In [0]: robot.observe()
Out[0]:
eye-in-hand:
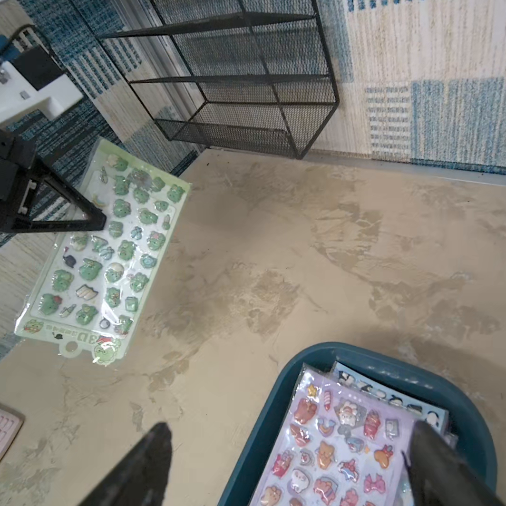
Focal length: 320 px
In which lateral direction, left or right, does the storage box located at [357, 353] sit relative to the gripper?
Right

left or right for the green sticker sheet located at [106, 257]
Left

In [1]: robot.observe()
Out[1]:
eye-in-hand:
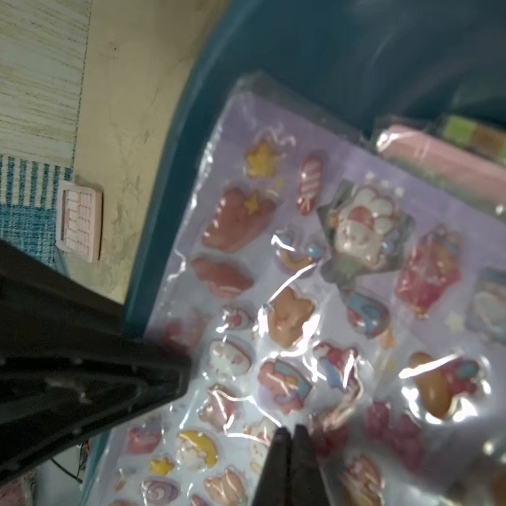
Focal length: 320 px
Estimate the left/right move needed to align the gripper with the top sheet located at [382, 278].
0.022 m to the right

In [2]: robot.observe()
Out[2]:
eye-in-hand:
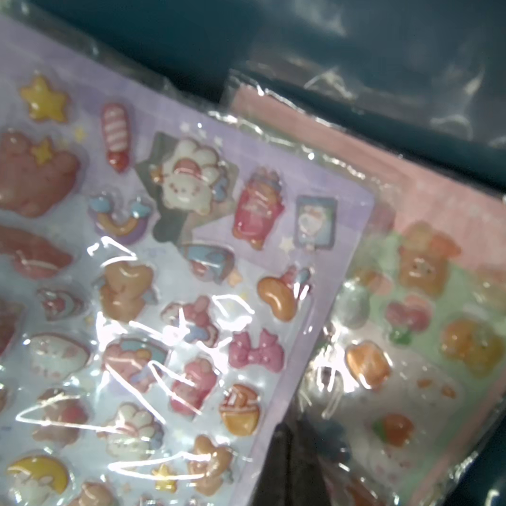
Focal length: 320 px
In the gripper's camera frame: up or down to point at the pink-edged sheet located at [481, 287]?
Up

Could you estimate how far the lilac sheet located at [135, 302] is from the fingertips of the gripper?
Around 0.060 m

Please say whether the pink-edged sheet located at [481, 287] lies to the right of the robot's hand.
Yes

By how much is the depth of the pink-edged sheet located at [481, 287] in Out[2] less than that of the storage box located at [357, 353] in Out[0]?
0.200 m

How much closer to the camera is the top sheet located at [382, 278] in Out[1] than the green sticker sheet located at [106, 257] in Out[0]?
0.247 m

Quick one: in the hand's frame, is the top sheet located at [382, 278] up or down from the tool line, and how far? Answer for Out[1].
0.049 m up

